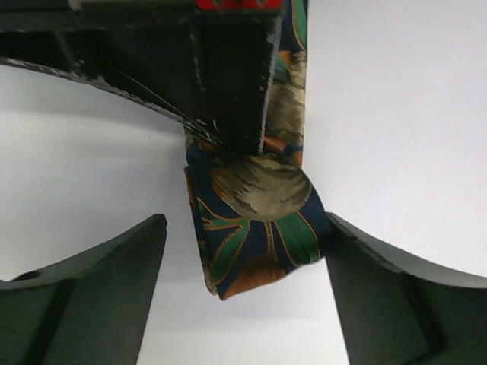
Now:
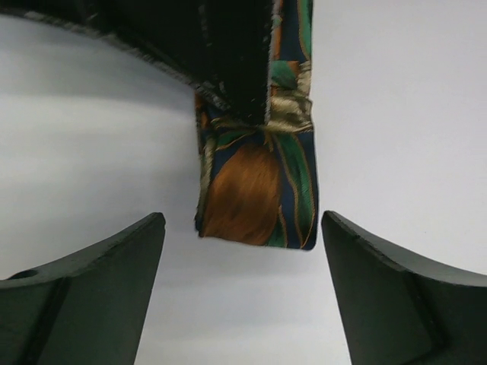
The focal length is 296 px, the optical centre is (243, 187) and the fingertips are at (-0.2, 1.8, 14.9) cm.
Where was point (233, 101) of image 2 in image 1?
[226, 137]
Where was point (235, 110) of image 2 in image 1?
[227, 145]
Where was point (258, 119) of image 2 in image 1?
[251, 154]
